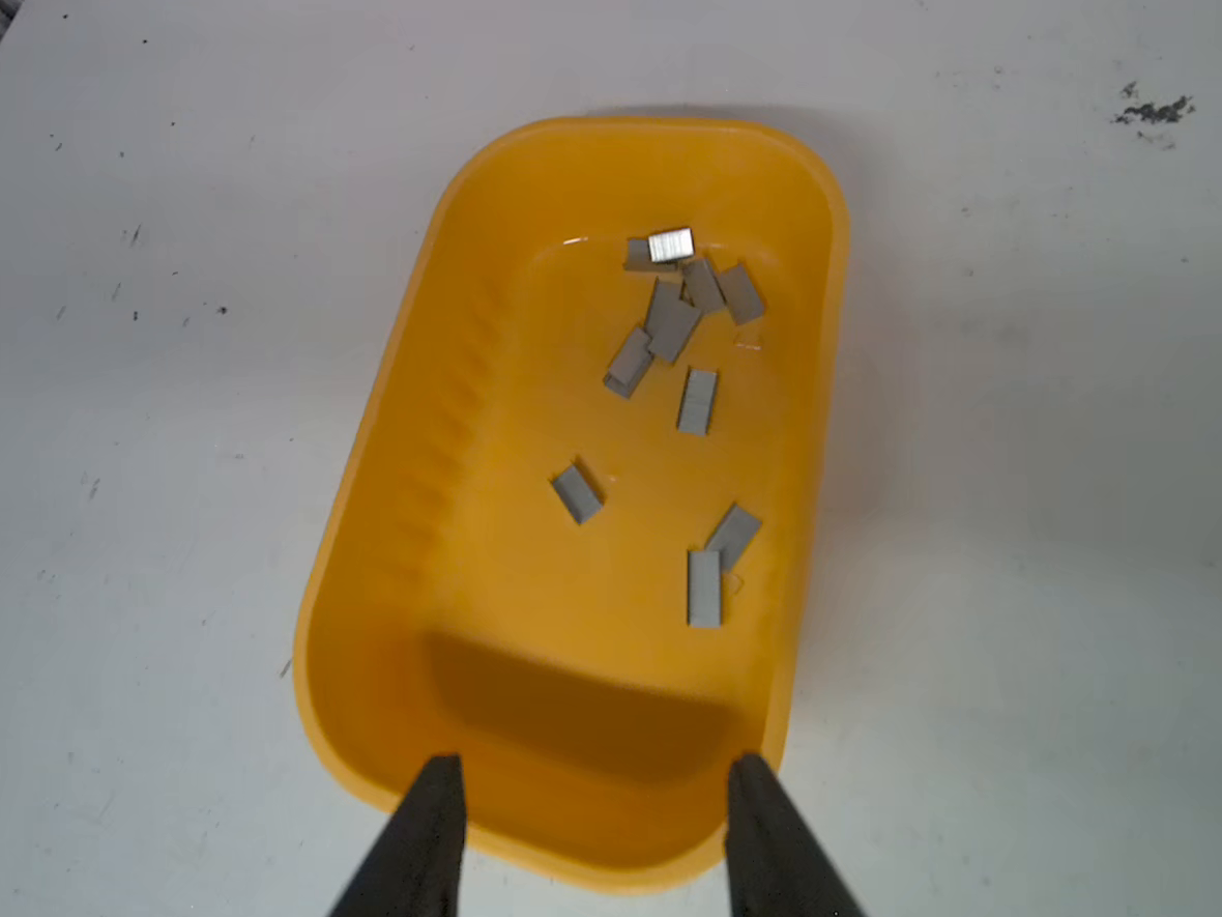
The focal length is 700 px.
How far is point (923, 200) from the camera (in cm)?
30.8
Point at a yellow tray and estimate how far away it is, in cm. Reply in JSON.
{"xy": [453, 445], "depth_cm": 30.6}
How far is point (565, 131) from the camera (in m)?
0.288
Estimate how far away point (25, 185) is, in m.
0.480
